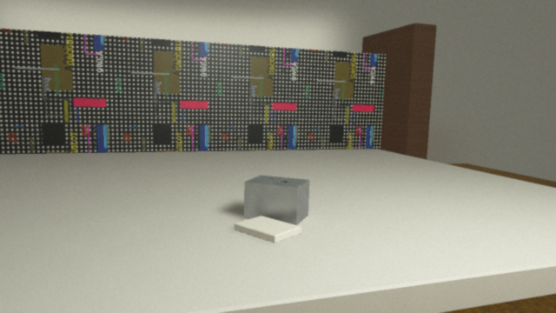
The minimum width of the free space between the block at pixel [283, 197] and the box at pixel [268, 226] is 0.2in.
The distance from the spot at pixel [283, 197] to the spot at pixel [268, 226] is 1.8in.
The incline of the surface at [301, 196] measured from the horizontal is 90 deg.
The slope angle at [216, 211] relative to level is 0 deg.
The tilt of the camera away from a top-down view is 82 deg.
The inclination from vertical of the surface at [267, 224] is 90 deg.
